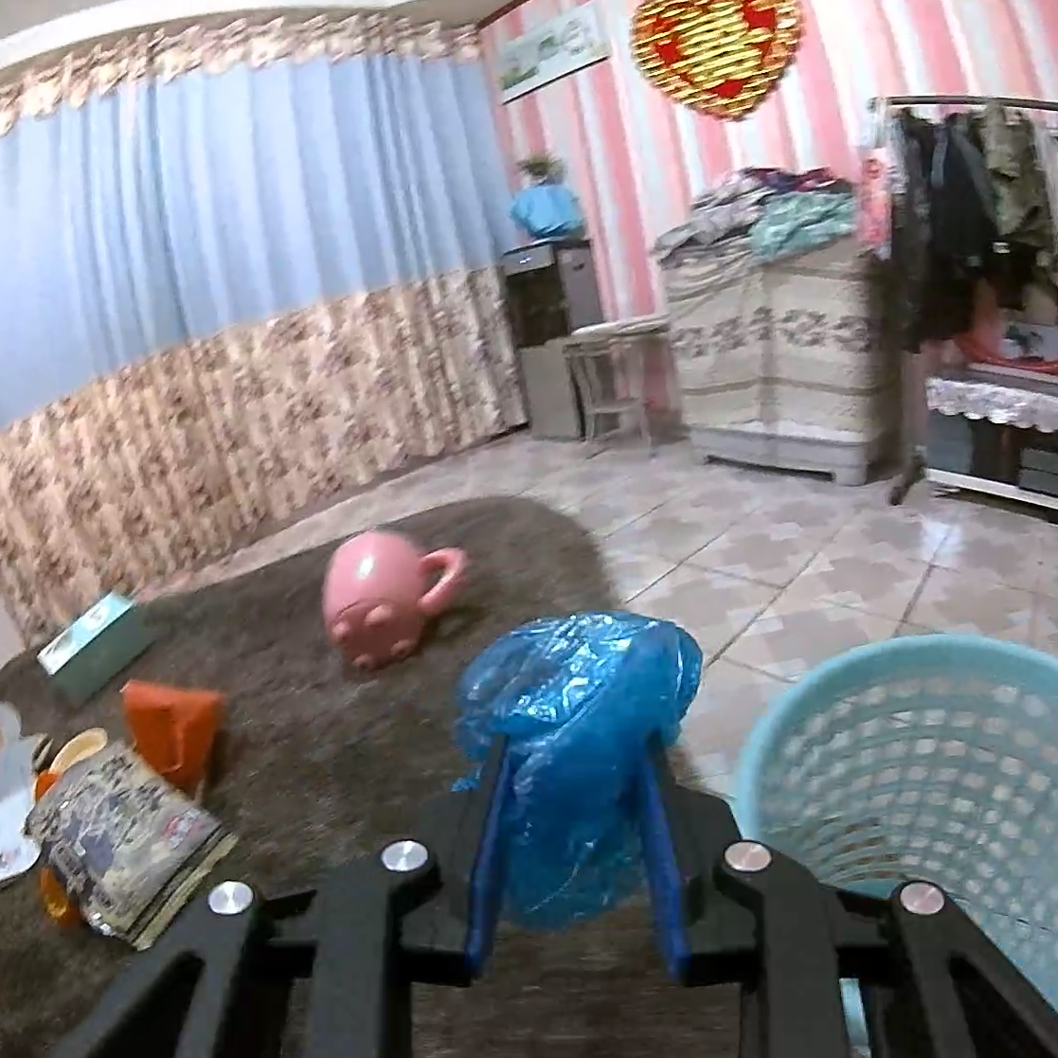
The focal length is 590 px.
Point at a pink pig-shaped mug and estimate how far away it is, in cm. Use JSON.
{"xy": [382, 603], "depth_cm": 35.7}
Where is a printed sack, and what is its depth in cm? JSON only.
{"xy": [116, 845], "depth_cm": 21.7}
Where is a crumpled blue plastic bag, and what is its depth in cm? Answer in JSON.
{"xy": [581, 722], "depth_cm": 11.4}
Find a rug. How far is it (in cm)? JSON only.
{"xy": [344, 731], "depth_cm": 31.7}
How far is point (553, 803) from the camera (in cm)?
11.2
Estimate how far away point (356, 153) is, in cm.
208.1
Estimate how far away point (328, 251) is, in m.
2.20
